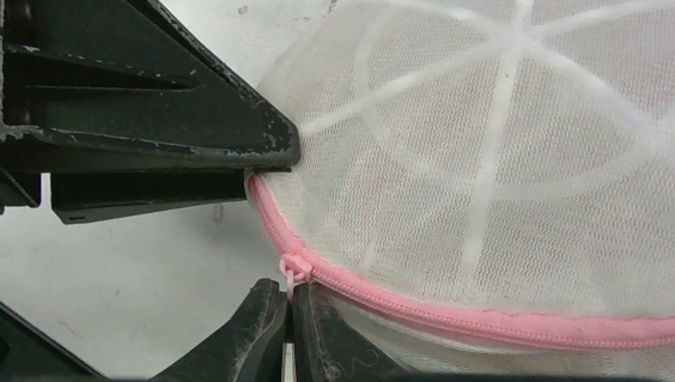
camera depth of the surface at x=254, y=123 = 6 inches
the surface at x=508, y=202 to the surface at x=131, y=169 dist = 4 inches
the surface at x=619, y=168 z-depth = 5 inches
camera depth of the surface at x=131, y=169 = 6 inches
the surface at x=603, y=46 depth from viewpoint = 6 inches
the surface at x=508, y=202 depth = 5 inches
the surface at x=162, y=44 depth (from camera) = 6 inches
